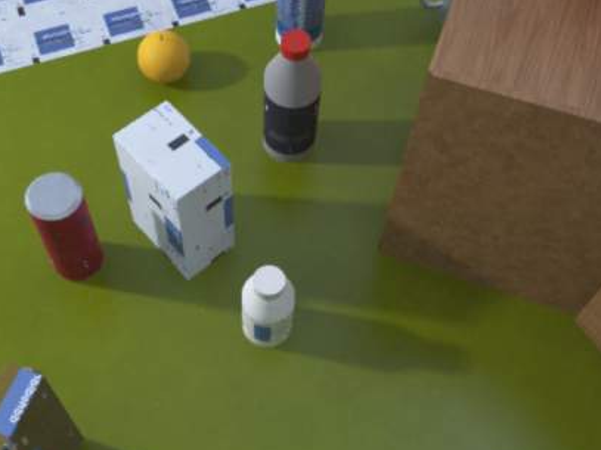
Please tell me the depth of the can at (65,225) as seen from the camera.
75.8 cm
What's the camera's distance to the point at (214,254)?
86.7 cm
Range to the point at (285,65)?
83.2 cm
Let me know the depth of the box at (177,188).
73.5 cm
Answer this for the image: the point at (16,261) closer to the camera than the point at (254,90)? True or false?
true
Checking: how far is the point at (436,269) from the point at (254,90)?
31.1 cm
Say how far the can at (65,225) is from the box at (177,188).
11.6 cm
